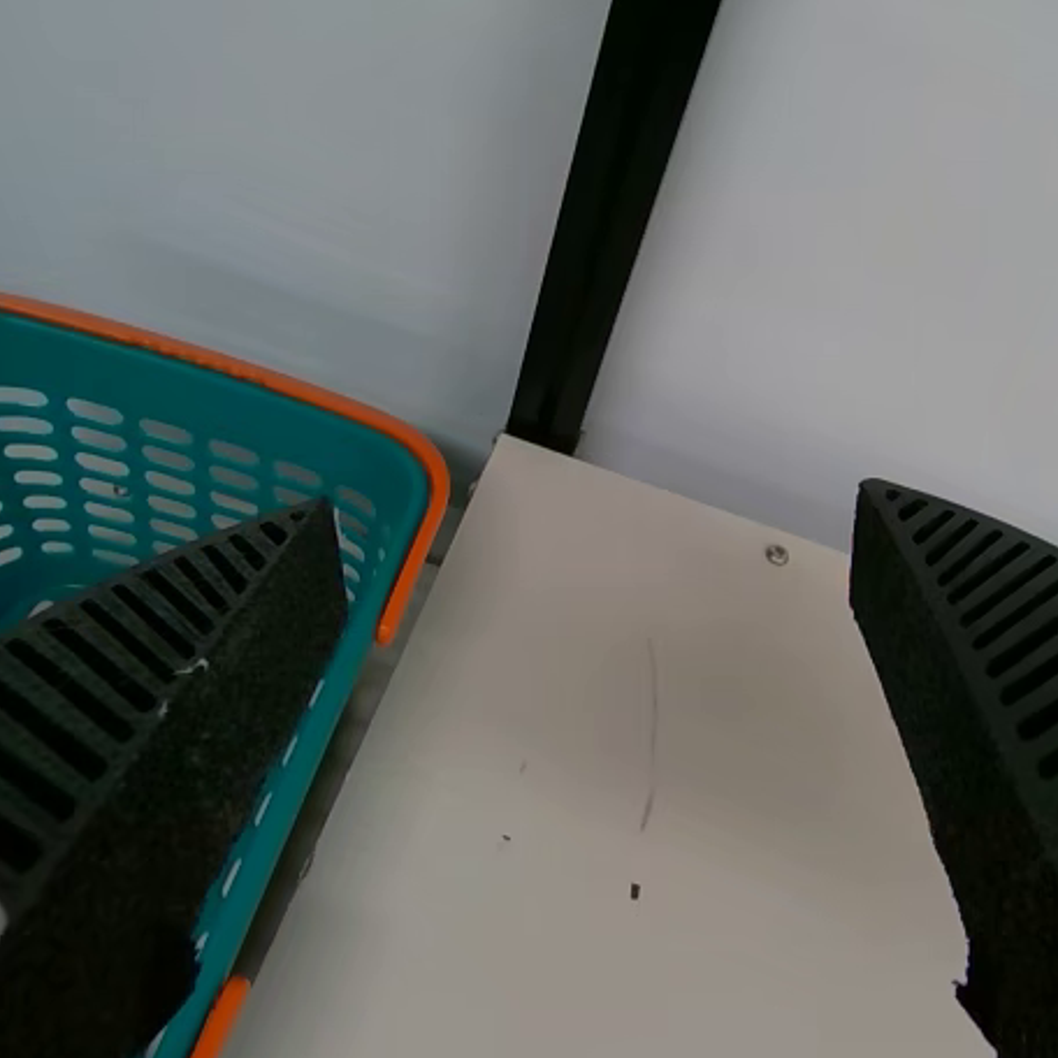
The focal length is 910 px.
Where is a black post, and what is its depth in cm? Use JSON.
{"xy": [660, 17], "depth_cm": 38.0}
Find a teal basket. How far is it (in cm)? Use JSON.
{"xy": [89, 451], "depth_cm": 49.0}
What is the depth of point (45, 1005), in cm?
7.1
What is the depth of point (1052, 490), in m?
0.574
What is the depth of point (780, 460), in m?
0.599
